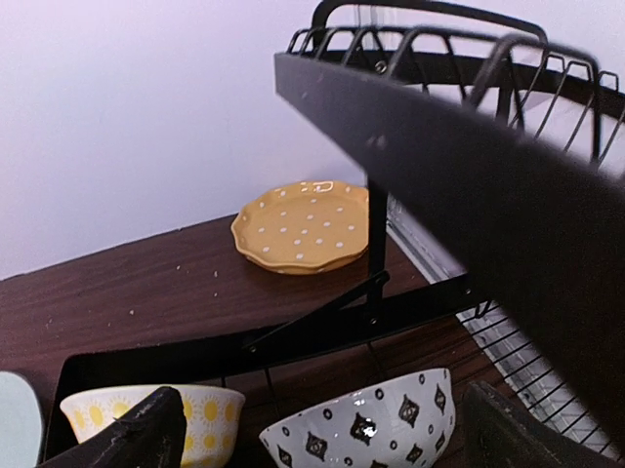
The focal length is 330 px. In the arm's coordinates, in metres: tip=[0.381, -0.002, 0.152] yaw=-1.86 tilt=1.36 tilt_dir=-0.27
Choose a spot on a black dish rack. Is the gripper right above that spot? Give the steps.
Black dish rack: pixel (348, 92)
Where the gripper would land: (334, 454)
Offset right in the image ≈ 0.014 m
Offset up in the image ≈ 0.022 m
Image right, in the arm's axes = (cos(yaw), sin(yaw)) = (cos(-1.86), sin(-1.86)) = (-0.285, -0.958)
Image up, in the arm's axes = (-sin(yaw), cos(yaw)) = (0.958, -0.285)
Move = offset right × image right + offset up × image up = 0.014 × (-0.285, -0.958) + 0.022 × (0.958, -0.285) = (0.017, -0.020) m
Target = tip + move = (0.381, -0.002) + (0.017, -0.020) = (0.398, -0.022) m
Distance to move = √(0.017² + (-0.020)²) = 0.026 m
Lined up (within 0.02 m)? 0.026 ≥ 0.02, so no
